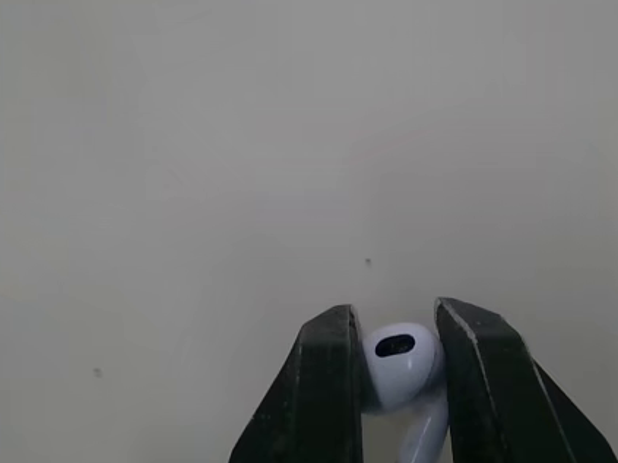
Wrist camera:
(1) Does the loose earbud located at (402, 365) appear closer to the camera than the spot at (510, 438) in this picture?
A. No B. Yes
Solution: A. No
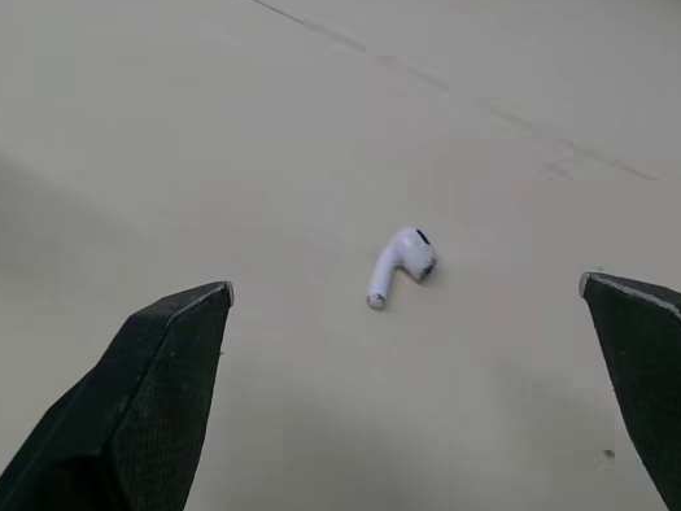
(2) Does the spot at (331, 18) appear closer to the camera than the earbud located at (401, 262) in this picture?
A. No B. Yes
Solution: A. No
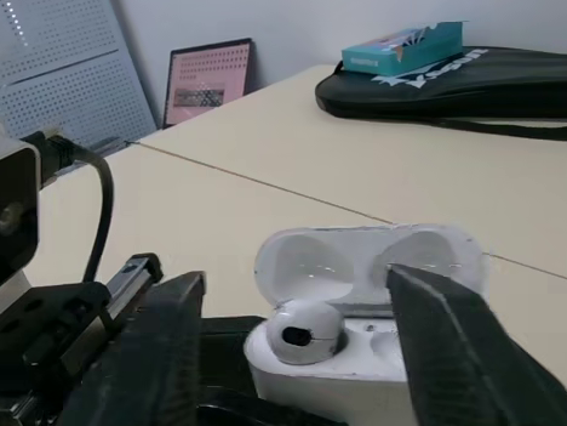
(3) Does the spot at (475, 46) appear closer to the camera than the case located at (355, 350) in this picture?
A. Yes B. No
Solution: B. No
